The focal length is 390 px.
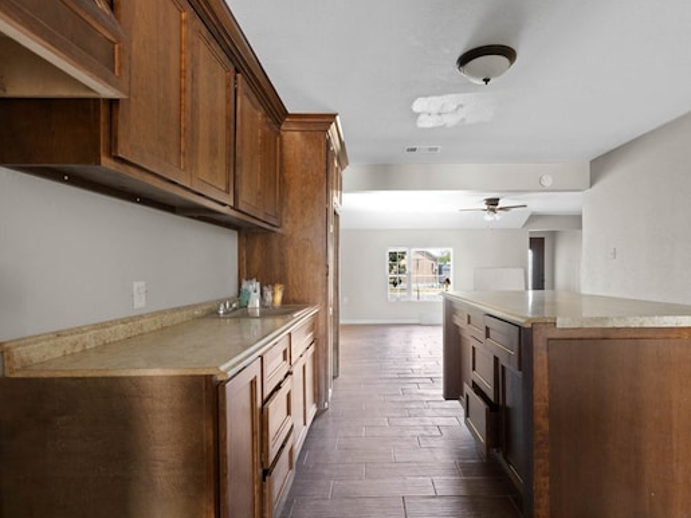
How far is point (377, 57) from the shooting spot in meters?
2.29

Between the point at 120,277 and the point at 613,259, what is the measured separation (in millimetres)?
4550

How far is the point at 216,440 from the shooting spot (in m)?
1.20

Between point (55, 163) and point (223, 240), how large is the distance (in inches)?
67.7

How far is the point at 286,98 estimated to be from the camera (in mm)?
2913

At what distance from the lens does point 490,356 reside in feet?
7.04

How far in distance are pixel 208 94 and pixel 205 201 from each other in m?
0.48

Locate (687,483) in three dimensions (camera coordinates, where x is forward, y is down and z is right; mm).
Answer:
(1510, 932, 1421)

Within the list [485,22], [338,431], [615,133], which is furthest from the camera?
[615,133]

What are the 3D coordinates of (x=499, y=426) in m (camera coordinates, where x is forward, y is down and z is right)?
(2.05, 0.90, 0.84)

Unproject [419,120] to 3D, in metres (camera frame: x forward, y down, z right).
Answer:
(3.27, -1.19, 0.64)

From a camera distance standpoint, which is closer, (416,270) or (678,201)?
(678,201)

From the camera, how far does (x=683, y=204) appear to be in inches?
120

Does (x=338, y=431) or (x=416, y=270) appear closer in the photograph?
(x=338, y=431)

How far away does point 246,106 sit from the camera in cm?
229

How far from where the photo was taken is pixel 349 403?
3412mm

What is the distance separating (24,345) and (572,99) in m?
3.41

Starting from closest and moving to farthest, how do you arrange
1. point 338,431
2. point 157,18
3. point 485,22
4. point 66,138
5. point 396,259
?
1. point 66,138
2. point 157,18
3. point 485,22
4. point 338,431
5. point 396,259

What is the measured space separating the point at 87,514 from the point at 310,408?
1587 mm

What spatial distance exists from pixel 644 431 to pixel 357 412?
6.81 feet

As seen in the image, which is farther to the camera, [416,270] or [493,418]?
[416,270]

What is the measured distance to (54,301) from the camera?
141cm

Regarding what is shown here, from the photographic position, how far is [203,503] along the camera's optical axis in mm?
1196
